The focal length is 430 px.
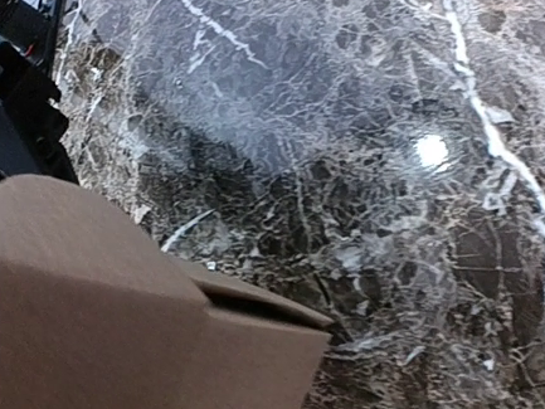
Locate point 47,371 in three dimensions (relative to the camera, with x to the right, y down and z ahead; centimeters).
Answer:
(-4.1, 3.0, 6.7)

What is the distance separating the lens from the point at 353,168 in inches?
8.19

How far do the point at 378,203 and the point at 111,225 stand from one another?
13.0 cm

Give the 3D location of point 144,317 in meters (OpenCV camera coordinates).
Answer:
(-0.027, 0.023, 0.086)

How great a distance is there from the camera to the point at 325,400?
17.5 cm

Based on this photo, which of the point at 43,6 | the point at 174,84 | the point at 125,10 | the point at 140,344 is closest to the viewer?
the point at 140,344

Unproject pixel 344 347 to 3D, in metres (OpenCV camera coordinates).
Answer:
(0.031, 0.062, 0.179)

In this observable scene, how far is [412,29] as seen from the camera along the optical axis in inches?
8.59

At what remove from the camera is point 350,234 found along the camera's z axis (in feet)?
0.64

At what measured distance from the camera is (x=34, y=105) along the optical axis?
0.583 feet

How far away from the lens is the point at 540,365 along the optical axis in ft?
0.44

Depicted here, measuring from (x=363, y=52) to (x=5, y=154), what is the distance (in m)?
0.19

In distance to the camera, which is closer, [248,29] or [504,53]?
[504,53]

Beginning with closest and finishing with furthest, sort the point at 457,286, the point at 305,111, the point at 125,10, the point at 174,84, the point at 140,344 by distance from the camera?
1. the point at 140,344
2. the point at 457,286
3. the point at 305,111
4. the point at 174,84
5. the point at 125,10

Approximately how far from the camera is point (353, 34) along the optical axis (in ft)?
0.78

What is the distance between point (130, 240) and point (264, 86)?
0.18 m

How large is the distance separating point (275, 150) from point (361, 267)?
0.280ft

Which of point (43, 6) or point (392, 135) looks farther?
point (43, 6)

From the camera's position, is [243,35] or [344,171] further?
[243,35]

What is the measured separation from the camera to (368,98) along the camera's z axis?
218 millimetres

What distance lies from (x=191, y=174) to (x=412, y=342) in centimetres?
16.6

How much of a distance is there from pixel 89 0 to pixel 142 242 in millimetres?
528

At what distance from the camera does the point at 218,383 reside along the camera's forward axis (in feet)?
0.37
